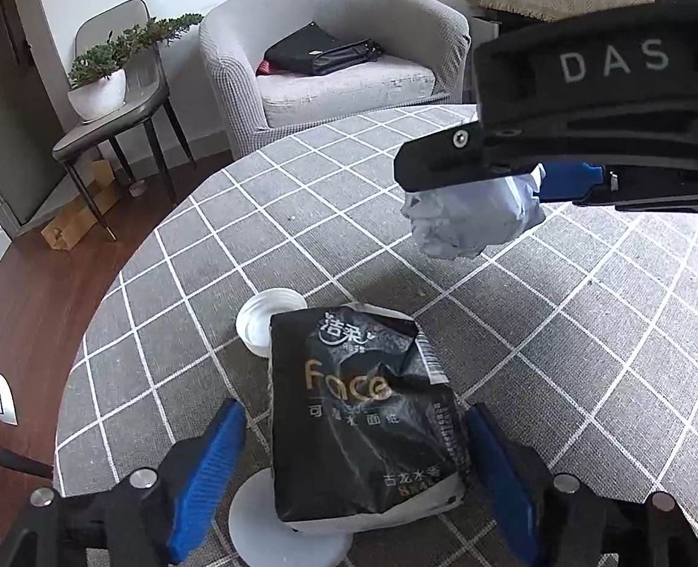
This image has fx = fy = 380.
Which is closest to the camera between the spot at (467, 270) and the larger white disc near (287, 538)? The larger white disc near (287, 538).
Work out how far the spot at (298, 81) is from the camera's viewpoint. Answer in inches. 37.1in.
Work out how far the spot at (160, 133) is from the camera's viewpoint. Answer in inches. 54.6in.
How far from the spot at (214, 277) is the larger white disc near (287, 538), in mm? 136mm.
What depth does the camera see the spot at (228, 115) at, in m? 0.829m.
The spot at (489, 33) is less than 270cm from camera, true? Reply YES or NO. YES.
